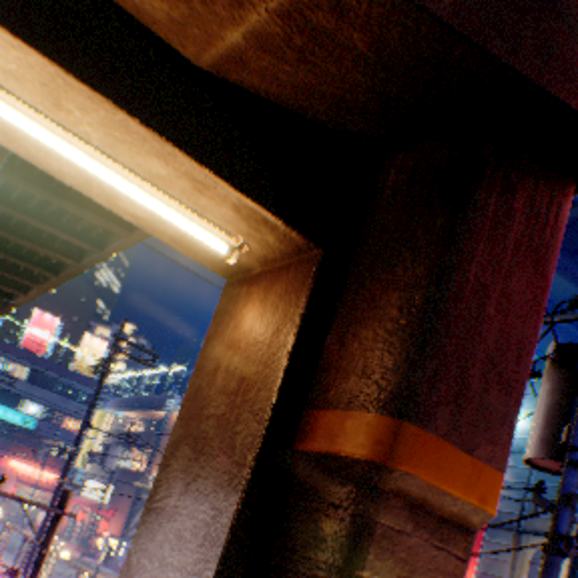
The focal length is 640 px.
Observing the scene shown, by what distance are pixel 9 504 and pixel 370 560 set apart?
216 ft

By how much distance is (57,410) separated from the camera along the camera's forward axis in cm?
6514

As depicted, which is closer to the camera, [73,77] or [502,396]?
[73,77]

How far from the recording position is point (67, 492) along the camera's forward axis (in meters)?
11.0

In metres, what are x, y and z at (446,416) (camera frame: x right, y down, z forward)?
(1.15, 0.96, 4.64)

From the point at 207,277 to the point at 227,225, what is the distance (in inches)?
1984

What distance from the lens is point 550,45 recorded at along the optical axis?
196 inches

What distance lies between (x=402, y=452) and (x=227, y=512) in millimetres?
1365

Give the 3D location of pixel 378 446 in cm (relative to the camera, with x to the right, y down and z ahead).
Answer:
(62, 111, 434)

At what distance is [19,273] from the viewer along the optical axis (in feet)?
63.1

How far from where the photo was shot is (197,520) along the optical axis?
15.8 ft

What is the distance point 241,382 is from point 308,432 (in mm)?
801

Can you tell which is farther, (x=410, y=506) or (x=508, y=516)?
(x=508, y=516)

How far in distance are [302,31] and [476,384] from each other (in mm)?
2721

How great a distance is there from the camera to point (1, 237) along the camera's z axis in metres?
16.9

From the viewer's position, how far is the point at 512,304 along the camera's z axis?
527 centimetres

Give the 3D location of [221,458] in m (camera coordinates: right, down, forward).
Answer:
(-0.55, 1.39, 4.99)

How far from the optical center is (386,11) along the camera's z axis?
166 inches

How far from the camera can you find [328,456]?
14.9 feet

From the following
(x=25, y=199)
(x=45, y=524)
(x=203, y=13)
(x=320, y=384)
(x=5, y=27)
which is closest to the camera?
(x=5, y=27)

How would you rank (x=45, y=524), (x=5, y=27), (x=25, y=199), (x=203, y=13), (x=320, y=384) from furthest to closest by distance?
(x=45, y=524) > (x=25, y=199) > (x=320, y=384) > (x=203, y=13) > (x=5, y=27)

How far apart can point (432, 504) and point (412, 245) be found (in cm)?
196

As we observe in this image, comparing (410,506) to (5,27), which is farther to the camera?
(410,506)
